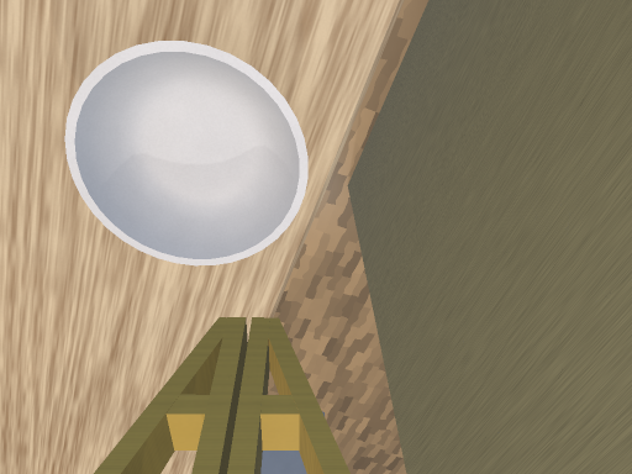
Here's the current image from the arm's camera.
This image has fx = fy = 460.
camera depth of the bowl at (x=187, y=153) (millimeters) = 171
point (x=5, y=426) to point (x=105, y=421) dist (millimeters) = 55
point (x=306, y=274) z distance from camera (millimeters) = 1357
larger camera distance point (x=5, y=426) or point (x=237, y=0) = point (x=5, y=426)
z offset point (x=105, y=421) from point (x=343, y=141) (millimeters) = 78
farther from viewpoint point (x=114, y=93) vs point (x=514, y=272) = point (x=514, y=272)
